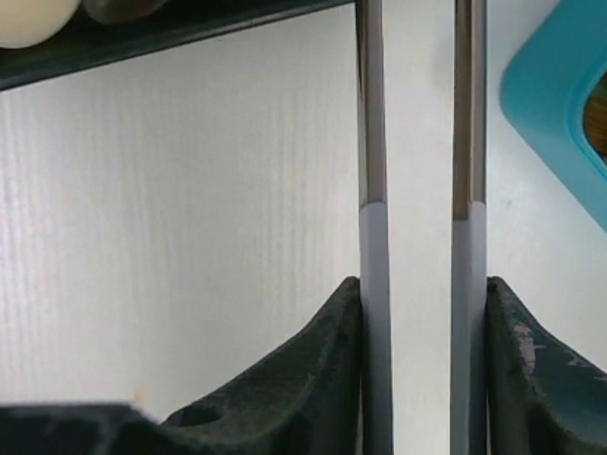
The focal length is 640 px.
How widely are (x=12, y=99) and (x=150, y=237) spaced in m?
0.073

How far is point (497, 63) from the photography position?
308 mm

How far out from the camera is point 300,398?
80 millimetres

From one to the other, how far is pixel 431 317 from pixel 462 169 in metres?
0.239

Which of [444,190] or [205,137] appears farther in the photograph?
[444,190]

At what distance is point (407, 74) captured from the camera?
0.293m

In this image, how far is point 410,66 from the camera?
29.3 cm

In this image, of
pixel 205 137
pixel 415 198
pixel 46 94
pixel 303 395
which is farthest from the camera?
pixel 415 198

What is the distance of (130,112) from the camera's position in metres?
0.265

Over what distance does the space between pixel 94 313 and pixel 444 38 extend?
0.647ft

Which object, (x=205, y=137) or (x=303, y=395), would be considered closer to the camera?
(x=303, y=395)

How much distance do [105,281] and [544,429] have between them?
24.9 centimetres

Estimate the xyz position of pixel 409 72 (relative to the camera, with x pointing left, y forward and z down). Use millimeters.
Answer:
(-50, 294, -73)

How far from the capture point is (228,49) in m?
0.267

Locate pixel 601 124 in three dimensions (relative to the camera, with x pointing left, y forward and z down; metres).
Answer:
(-0.149, 0.295, -0.052)

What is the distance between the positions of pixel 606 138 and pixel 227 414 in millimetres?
283

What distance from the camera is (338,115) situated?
0.954 feet

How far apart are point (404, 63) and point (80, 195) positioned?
0.488ft

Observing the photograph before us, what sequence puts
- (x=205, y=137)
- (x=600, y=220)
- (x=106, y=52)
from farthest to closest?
(x=600, y=220), (x=205, y=137), (x=106, y=52)

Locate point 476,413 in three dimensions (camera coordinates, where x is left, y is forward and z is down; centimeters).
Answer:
(-3.2, 11.4, 3.4)

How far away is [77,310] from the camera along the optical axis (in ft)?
0.942

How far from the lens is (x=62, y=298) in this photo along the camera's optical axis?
0.283m
